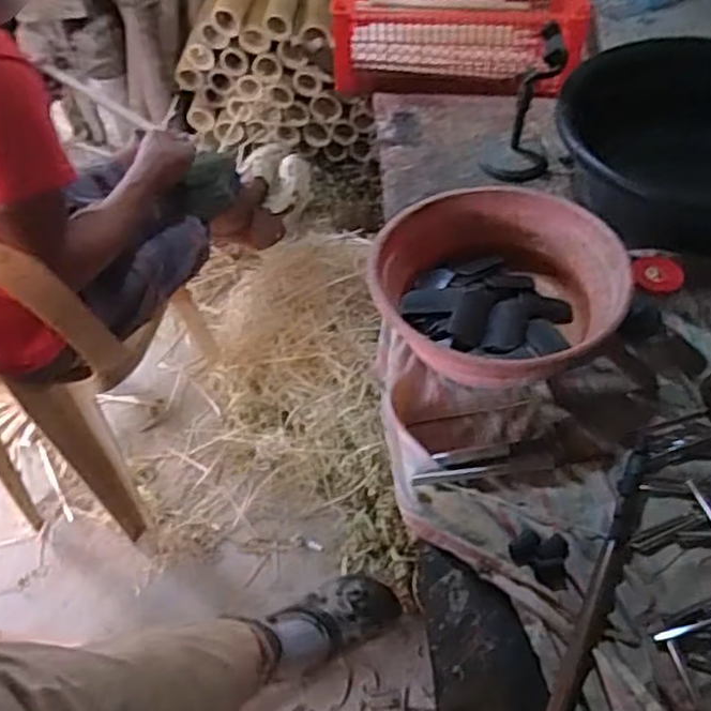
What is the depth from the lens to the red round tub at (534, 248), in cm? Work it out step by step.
Edges: (366, 282), (633, 282)
Real size across the line of sight ~ 33.8 cm
Apparent size = 633 - 366 = 267 px
Focal length ~ 740 px
Depth = focal length * real size / apparent size = 740 * 33.8 / 267 = 93.7 cm
